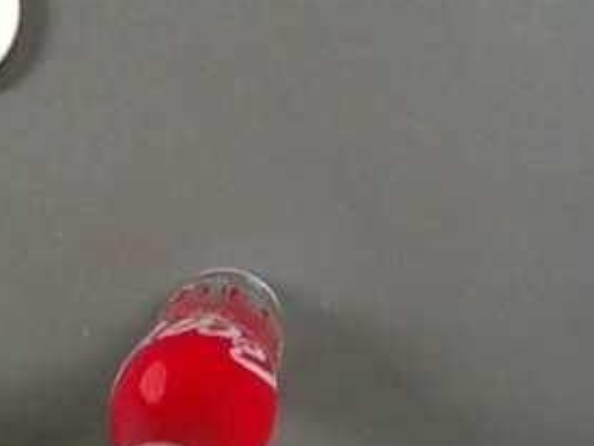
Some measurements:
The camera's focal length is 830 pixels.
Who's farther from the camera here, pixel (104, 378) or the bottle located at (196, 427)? It's pixel (104, 378).
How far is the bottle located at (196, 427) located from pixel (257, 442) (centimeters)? The distance is about 2.5 centimeters.
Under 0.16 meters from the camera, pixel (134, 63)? No.
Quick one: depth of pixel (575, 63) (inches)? It's 13.7 inches away.
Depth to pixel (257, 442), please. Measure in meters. It's 0.246 meters away.
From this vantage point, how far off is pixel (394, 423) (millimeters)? Close to 364 millimeters.
